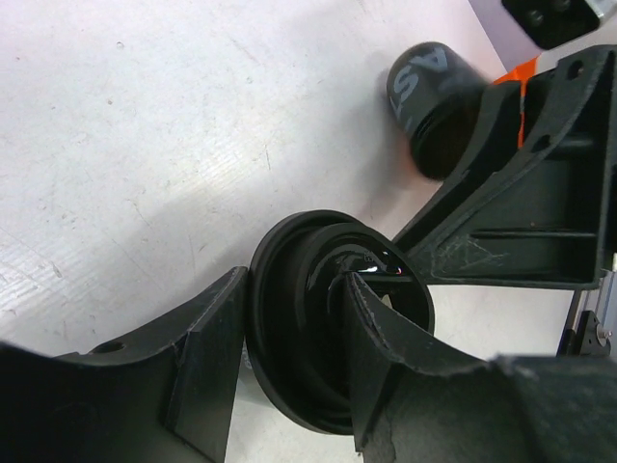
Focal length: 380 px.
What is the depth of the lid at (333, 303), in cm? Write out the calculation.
Real span ~ 8.0 cm
Endpoints: (263, 391), (386, 238)
Span in pixels = sqrt((386 - 263)**2 + (391 - 238)**2) = 196 px
Depth = focal length * real span / span in pixels = 380 * 8.0 / 196 = 15.5 cm
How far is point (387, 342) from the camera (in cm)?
7.9
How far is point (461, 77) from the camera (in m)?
0.267
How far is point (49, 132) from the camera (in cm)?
18.5
